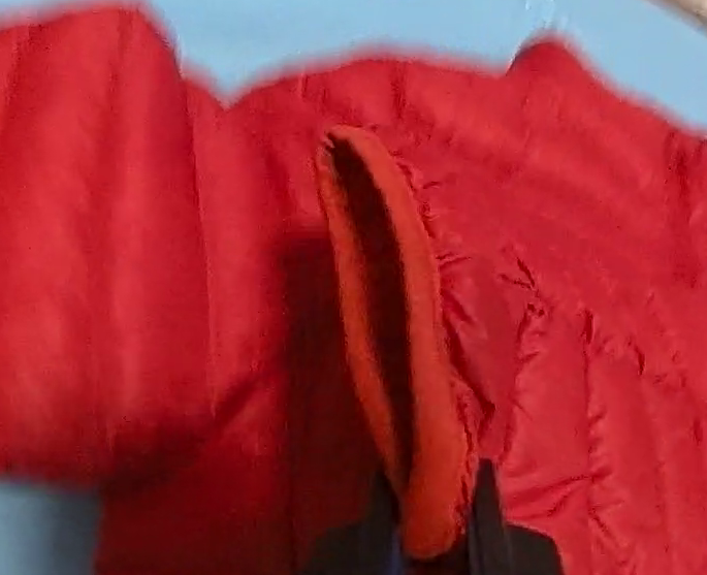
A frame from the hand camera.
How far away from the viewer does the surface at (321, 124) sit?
23.5 centimetres

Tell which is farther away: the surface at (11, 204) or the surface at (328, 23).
the surface at (328, 23)

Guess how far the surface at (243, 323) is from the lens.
17.3 centimetres

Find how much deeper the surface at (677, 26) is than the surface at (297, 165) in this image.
26.9 centimetres

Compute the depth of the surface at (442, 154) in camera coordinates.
24.6 centimetres

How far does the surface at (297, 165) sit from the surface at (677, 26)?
45.3 centimetres

